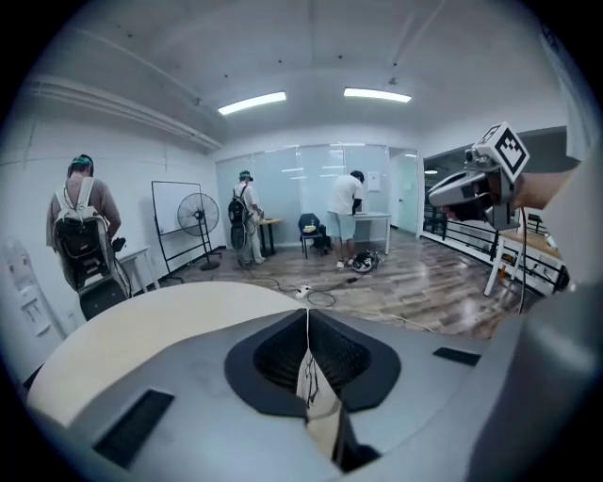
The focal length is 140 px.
what depth is the fan at (195, 217) at 7.4 feet.
distance from the fan at (195, 217) to point (236, 127)? 8.2 feet.
Say which is more distant from the camera: point (301, 267) or point (267, 109). Point (267, 109).
Distance of point (236, 127) from the lens? 9.2 feet.
In this picture, how far from the camera is point (204, 256)? 10.0 feet.
distance camera point (277, 226) 11.2 feet.
How far does point (267, 109) sit from point (301, 267)? 12.2 feet.
